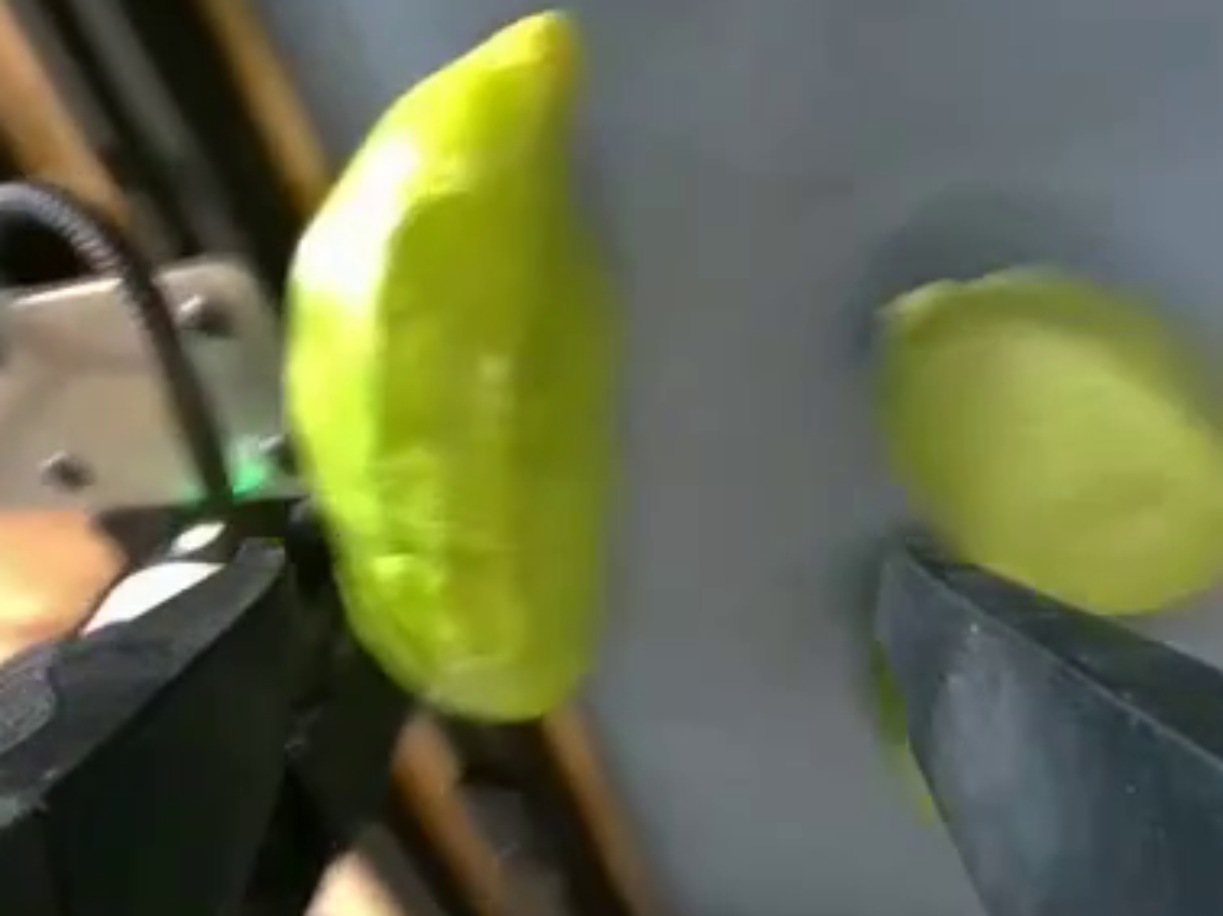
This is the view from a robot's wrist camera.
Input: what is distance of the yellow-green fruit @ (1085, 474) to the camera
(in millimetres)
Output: 152 mm
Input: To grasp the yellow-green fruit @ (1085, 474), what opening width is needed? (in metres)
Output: 0.05 m
